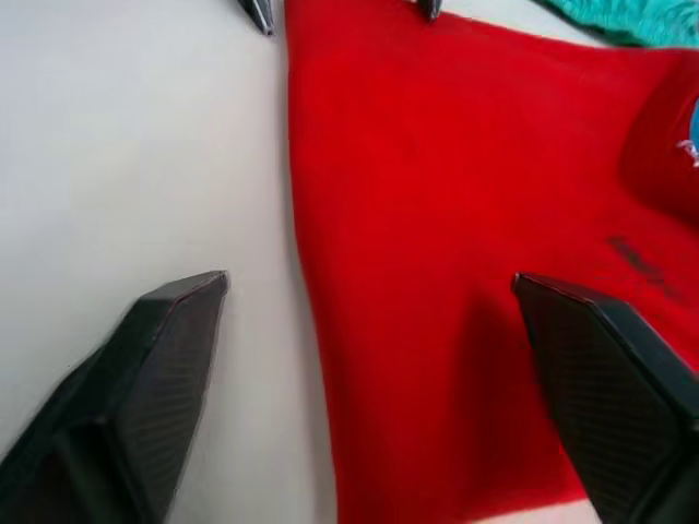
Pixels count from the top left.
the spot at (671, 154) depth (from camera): 5.9 inches.
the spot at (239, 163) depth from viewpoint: 5.0 inches.
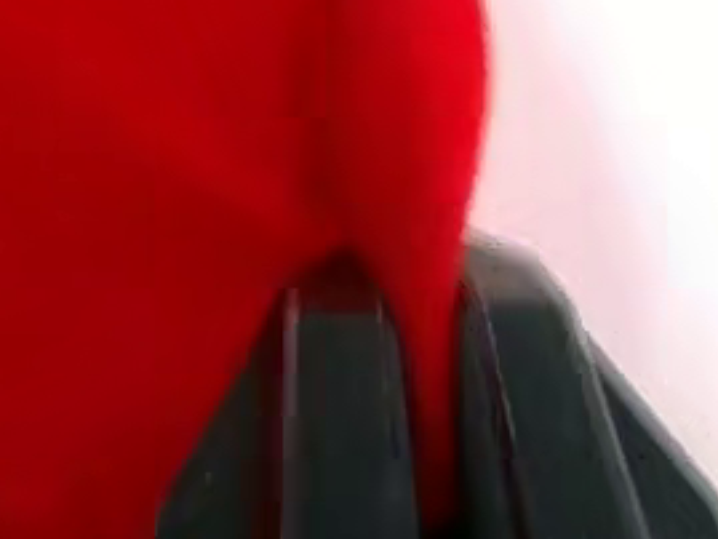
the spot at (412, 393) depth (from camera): 2.7 inches.
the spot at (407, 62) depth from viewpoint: 3.3 inches.
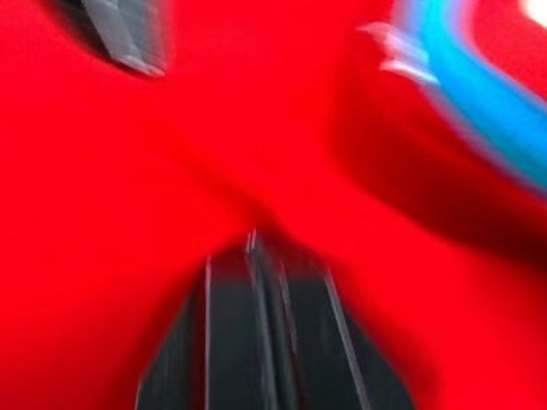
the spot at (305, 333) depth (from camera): 2.6 inches.
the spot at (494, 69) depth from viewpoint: 5.2 inches.
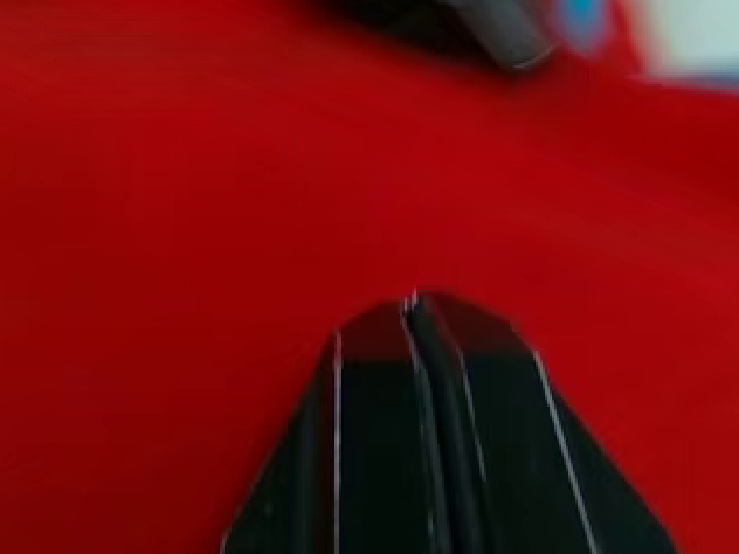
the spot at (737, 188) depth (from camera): 5.4 inches.
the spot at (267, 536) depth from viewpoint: 2.6 inches.
